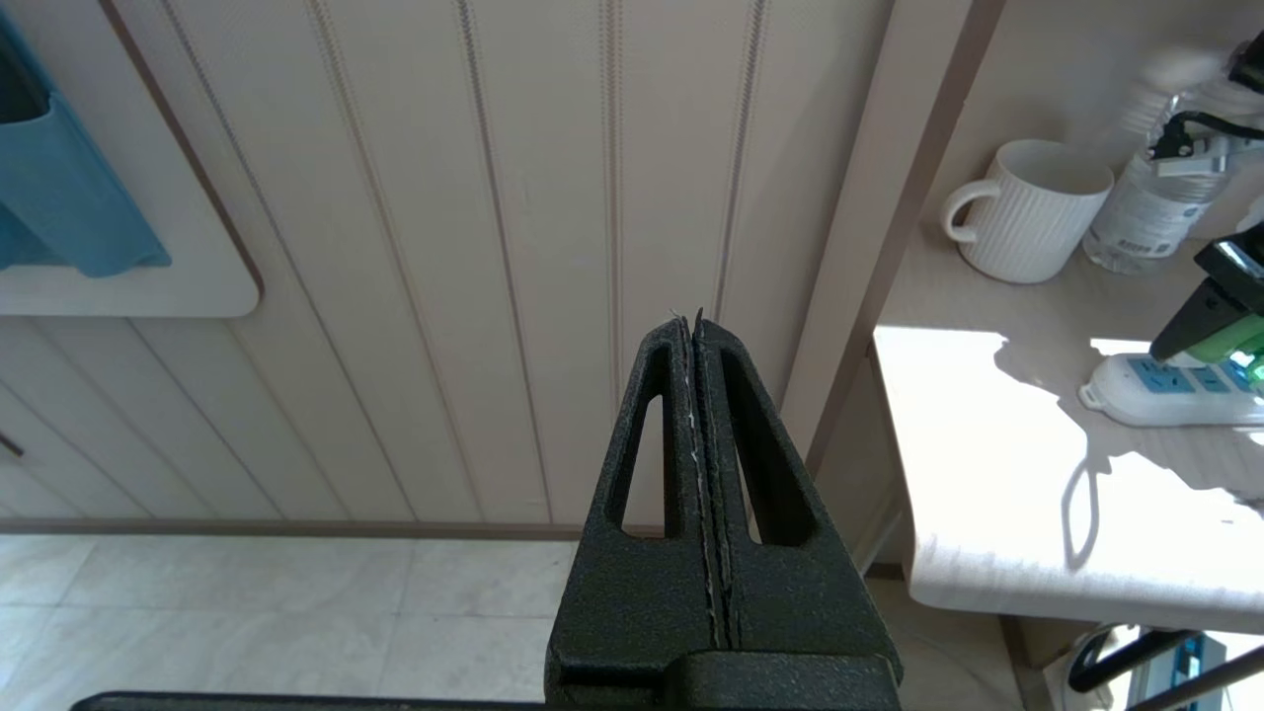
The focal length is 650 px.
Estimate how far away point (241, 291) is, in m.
0.708
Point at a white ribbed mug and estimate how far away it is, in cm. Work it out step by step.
Position in the image: (1042, 191)
Opposite edges: (982, 270), (1060, 143)
Apparent size = √((1060 - 982)² + (270 - 143)²) = 149 px
Actual size ≈ 11.9 cm
Distance = focal length · actual size / apparent size = 650 · 11.9 / 149 = 51.9 cm
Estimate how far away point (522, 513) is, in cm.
107.3
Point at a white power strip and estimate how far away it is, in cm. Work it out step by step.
Position in the image: (1151, 393)
Opposite edges: (1171, 365), (1171, 426)
Apparent size = 426 - 365 = 61 px
Actual size ≈ 4.3 cm
Distance = focal length · actual size / apparent size = 650 · 4.3 / 61 = 45.8 cm
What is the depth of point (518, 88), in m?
0.554
